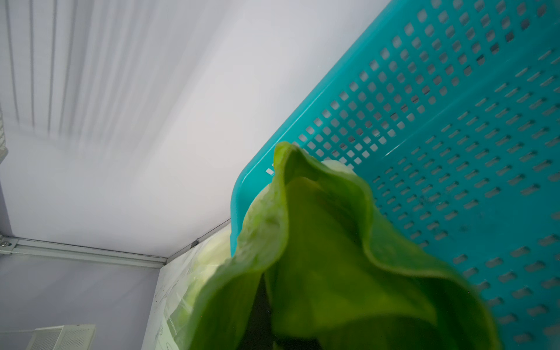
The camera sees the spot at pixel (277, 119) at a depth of 258 mm.
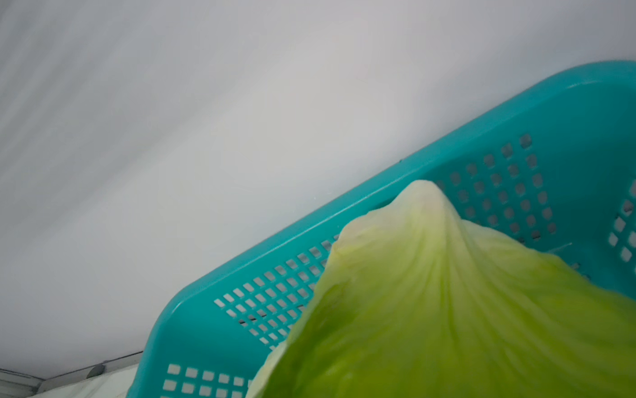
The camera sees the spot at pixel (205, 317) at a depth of 244 mm.
